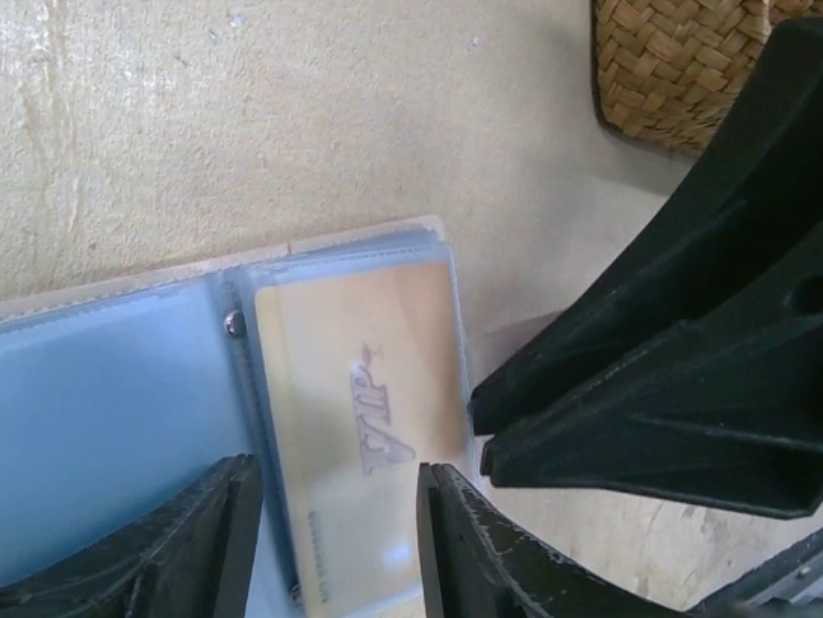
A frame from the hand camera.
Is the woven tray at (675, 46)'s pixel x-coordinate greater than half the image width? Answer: yes
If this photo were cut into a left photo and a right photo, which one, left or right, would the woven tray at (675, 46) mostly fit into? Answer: right
